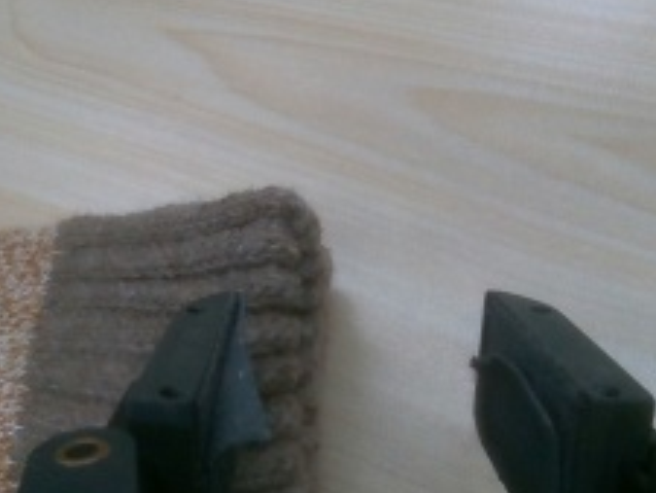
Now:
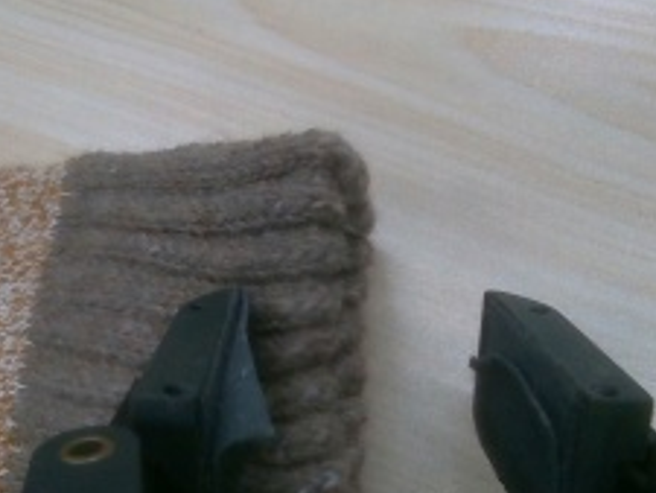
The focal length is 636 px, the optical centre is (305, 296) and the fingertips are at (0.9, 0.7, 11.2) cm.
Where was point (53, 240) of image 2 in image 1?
[46, 294]
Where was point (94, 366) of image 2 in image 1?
[84, 407]
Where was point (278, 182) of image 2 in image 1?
[240, 230]
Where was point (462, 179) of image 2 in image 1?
[414, 230]
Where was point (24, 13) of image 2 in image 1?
[17, 85]
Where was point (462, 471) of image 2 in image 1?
out of view
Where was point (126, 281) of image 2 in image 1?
[109, 327]
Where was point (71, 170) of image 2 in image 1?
[61, 231]
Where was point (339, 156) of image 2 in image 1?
[293, 207]
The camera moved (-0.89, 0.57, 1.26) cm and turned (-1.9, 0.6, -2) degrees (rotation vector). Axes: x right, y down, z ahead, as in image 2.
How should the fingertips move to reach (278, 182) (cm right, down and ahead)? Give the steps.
Match in image 1: (240, 230)
Lens distortion: small
With the camera's turn undone = (240, 230) rotated by (1.9, -0.6, 2) degrees = (236, 206)
Disparity in x = 236 - 278 = -42 px
Pixels from centre = 236 - 305 = -69 px
Depth = (focal length · move right - pixels from centre · move ahead) / disparity = (636 · (-0.89) - (-69) · 1.26) / (-42) = (-566.04 - (-86.94)) / (-42) = -479.1 / (-42) = 11.4 cm
Right of the camera = (x - centre x) · depth / focal length = (278 - 305) · 11.4 / 636 = -0.5 cm
Down from the camera = (y - centre y) · depth / focal length = (182 - 296) · 11.4 / 636 = -2.0 cm
Offset = (right, down, depth) - fingertips = (-0.5, -2.0, 11.4) - (0.9, 0.7, 11.2) = (-1.4, -2.7, 0.2) cm
Is that point where the fingertips would close? no
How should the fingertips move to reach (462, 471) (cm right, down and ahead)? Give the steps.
Match in image 1: out of view, so can't triangulate
Depth by eye ≈ 12.7 cm
Right of the camera = (x - centre x) · depth / focal length = (462 - 305) · 12.7 / 636 = 3.1 cm
Down from the camera = (y - centre y) · depth / focal length = (471 - 296) · 12.7 / 636 = 3.5 cm
Offset = (right, down, depth) - fingertips = (3.1, 3.5, 12.7) - (0.9, 0.7, 11.2) = (2.2, 2.8, 1.5) cm
Is that point where the fingertips would close? no
